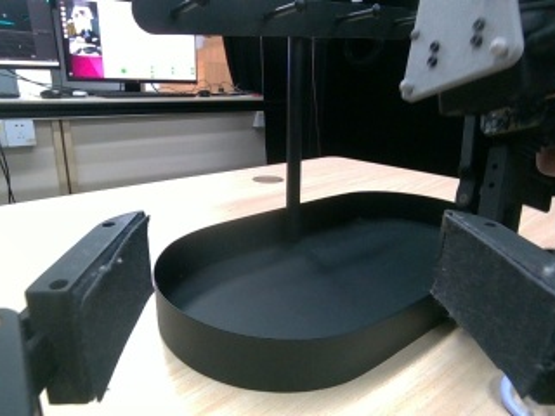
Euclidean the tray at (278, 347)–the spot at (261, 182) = 41 centimeters
